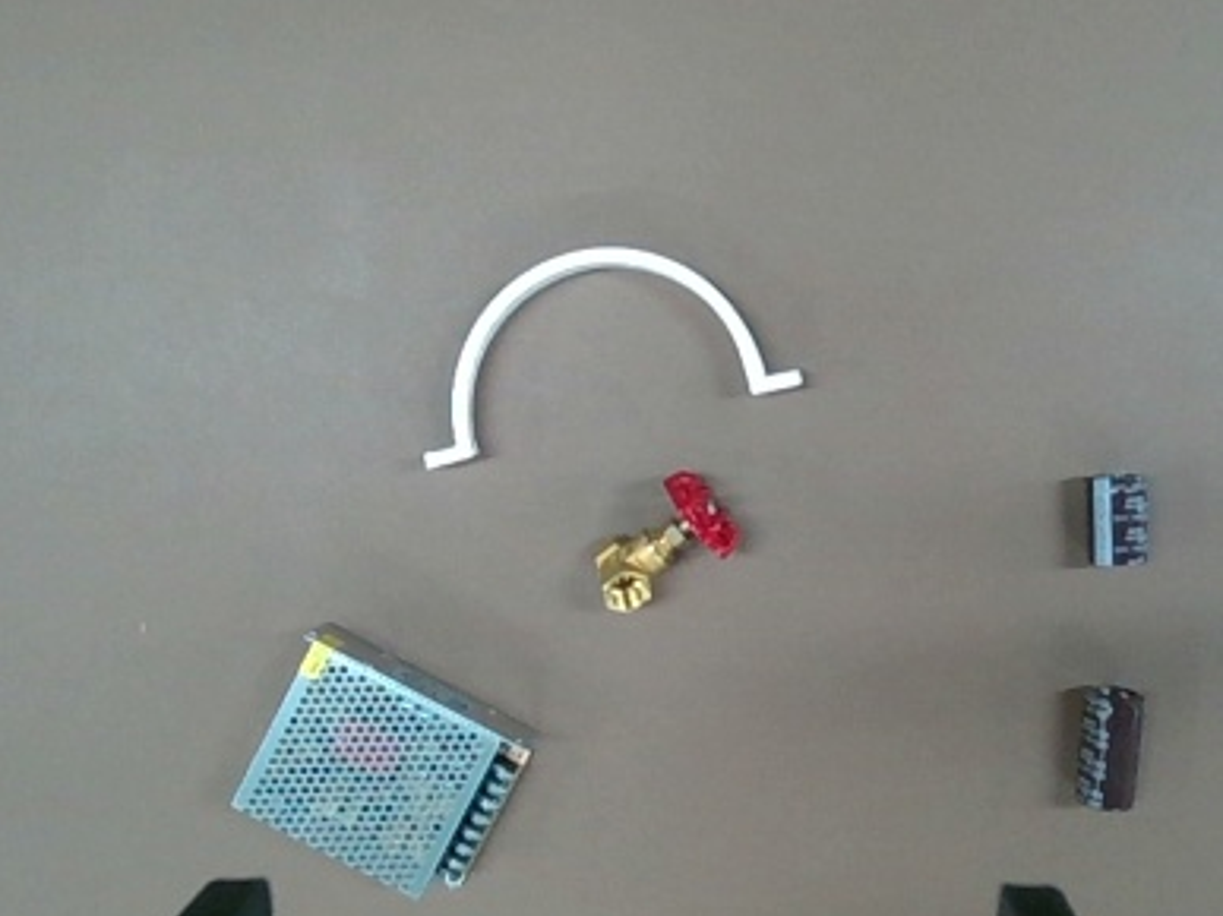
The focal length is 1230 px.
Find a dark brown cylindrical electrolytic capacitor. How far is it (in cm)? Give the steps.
Pixel: (1113, 712)
Edges: (1103, 810), (1116, 687)
Size in the image = √((1116 - 1103)² + (810 - 687)²) = 124 px
True size ≈ 6.6 cm
Depth = focal length · true size / size in the image = 1230 · 6.6 / 124 = 65.5 cm
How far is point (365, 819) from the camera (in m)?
0.64
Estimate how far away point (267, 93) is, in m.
0.64
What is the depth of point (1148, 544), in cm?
66.2
